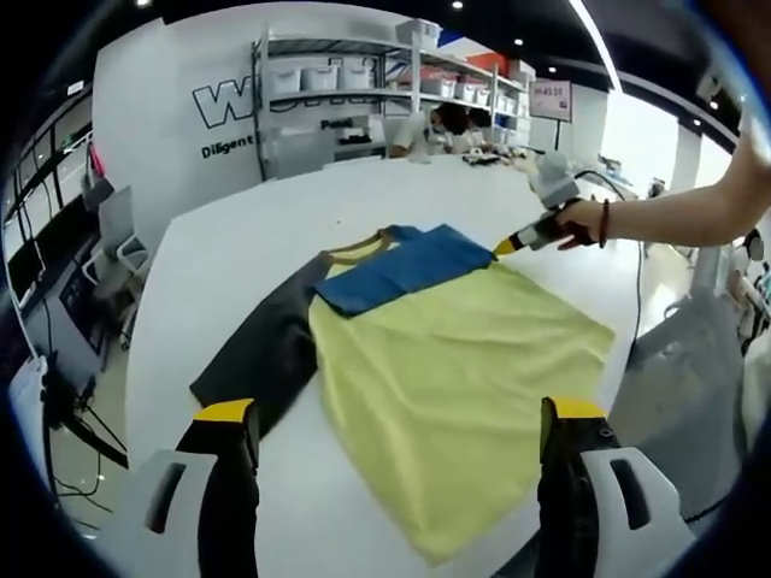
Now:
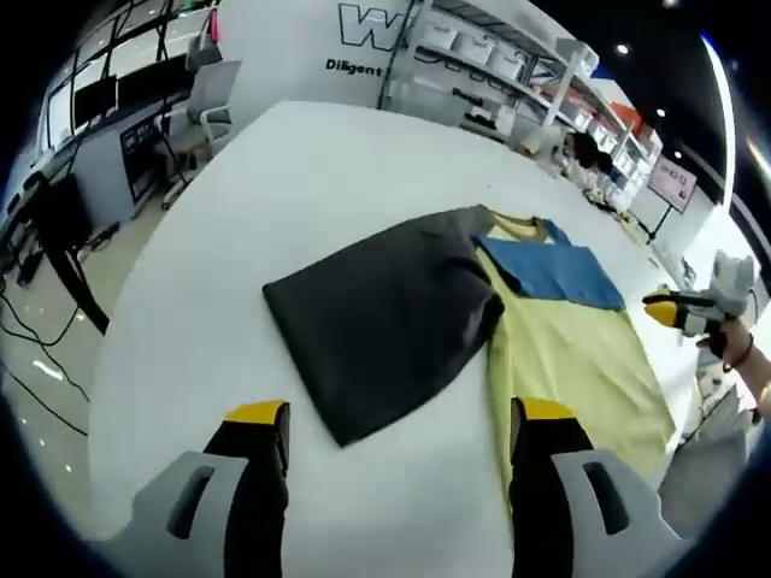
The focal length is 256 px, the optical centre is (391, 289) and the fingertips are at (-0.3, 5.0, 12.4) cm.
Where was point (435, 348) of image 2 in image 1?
[281, 391]
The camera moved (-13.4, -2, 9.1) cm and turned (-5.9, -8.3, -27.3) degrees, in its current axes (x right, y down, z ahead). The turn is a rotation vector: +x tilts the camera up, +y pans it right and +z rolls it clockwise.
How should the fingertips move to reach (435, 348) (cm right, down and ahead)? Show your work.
In image 1: (281, 391)
Lens distortion: too large to triangulate
Estimated depth: about 15.7 cm
Right of the camera = (x - centre x) * depth / focal length = (435 - 391) * 15.7 / 256 = 2.7 cm
Down from the camera = (y - centre y) * depth / focal length = (348 - 289) * 15.7 / 256 = 3.6 cm
Offset = (right, down, depth) - fingertips = (2.7, 3.6, 15.7) - (-0.3, 5.0, 12.4) = (3.0, -1.4, 3.3) cm
Between the fingers? no
